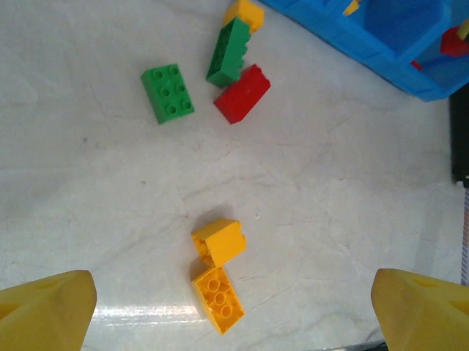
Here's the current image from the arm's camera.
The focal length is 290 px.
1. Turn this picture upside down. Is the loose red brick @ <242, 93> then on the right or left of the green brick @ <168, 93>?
Left.
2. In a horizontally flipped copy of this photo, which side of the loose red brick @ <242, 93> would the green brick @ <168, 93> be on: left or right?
Right.
